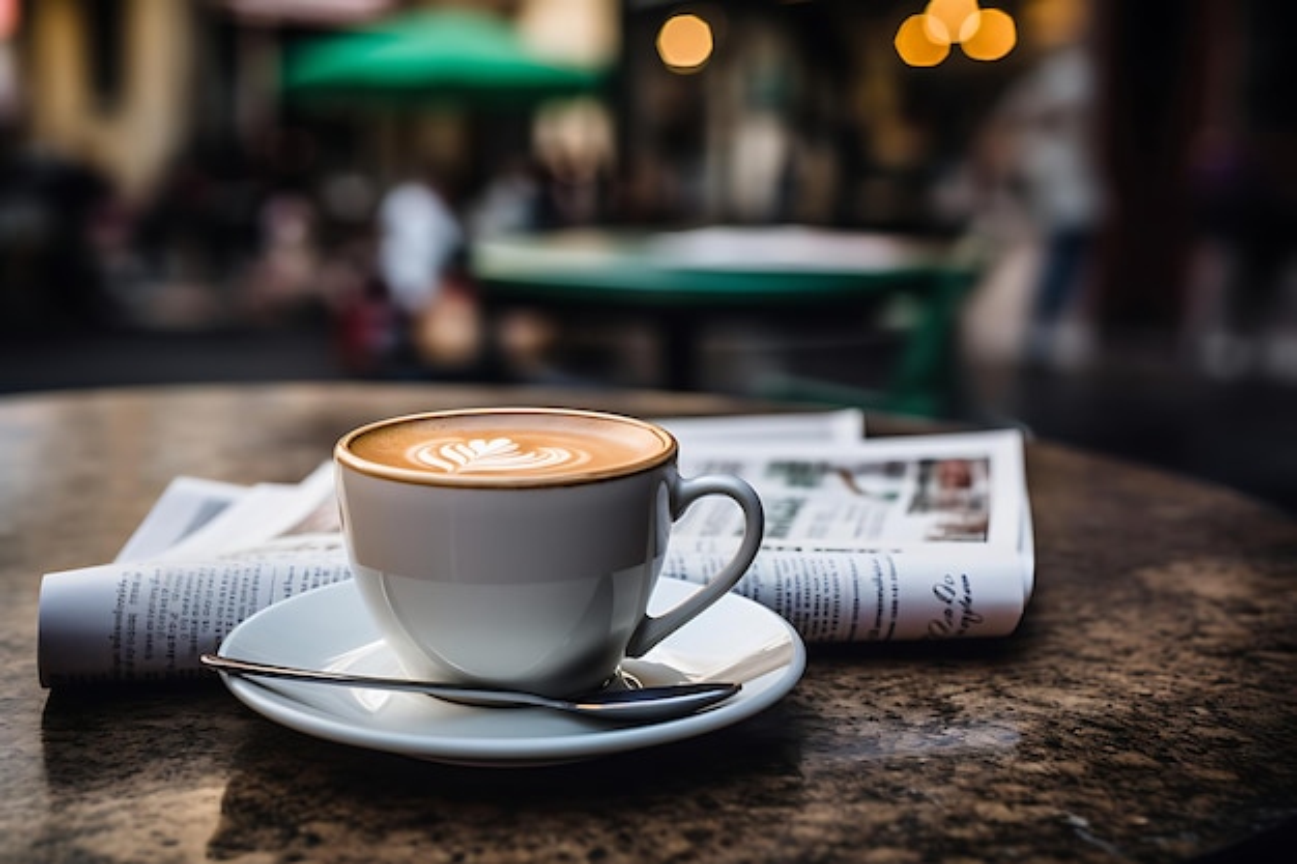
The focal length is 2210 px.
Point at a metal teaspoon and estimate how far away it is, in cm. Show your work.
Pixel: (485, 697)
Opposite edges: (199, 659), (734, 693)
Span in pixels = sqrt((734 - 199)^2 + (693 - 659)^2) = 536 px
Physical span ≈ 13.6 cm
Depth = focal length * physical span / span in pixels = 2210 * 13.6 / 536 = 56.1 cm
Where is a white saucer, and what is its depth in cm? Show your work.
Pixel: (502, 732)
Opposite edges: (228, 686), (800, 674)
Span in pixels = sqrt((800 - 228)^2 + (686 - 674)^2) = 572 px
Physical span ≈ 15.2 cm
Depth = focal length * physical span / span in pixels = 2210 * 15.2 / 572 = 58.7 cm
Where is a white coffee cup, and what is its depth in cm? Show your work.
Pixel: (521, 541)
Opposite edges: (342, 525), (753, 554)
Span in pixels = sqrt((753 - 342)^2 + (554 - 525)^2) = 412 px
Physical span ≈ 10.7 cm
Depth = focal length * physical span / span in pixels = 2210 * 10.7 / 412 = 57.4 cm
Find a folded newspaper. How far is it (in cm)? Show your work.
Pixel: (809, 560)
Opposite edges: (46, 593), (1024, 510)
Span in pixels = sqrt((1024 - 46)^2 + (593 - 510)^2) = 982 px
Physical span ≈ 31.6 cm
Depth = focal length * physical span / span in pixels = 2210 * 31.6 / 982 = 71.1 cm
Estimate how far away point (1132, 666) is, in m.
0.651
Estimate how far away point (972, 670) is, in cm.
64.5
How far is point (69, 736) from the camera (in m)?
0.585
